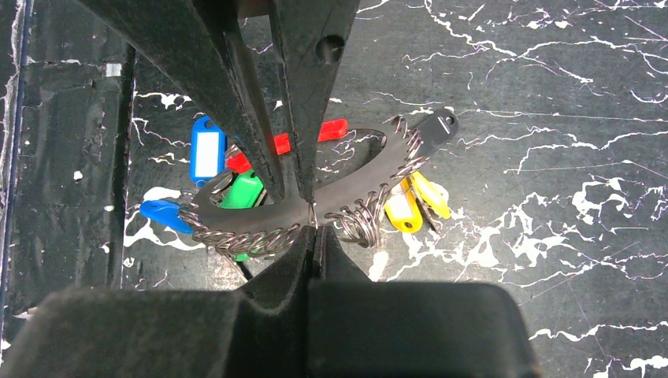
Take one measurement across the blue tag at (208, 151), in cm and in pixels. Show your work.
Real span ≈ 2.2 cm
Opposite edges: (190, 150), (224, 152)
Span in the image = √((224 − 190)² + (152 − 150)²) = 34 px
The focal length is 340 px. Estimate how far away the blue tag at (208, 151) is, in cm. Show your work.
Distance from the camera = focal length × real span ÷ span in the image = 340 × 2.2 ÷ 34 = 22.0 cm
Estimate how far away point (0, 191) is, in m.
0.213
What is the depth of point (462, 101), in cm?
24.2
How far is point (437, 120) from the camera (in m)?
0.231
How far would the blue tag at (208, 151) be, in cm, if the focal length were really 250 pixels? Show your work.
Distance from the camera = focal length × real span ÷ span in the image = 250 × 2.2 ÷ 34 = 16.2 cm
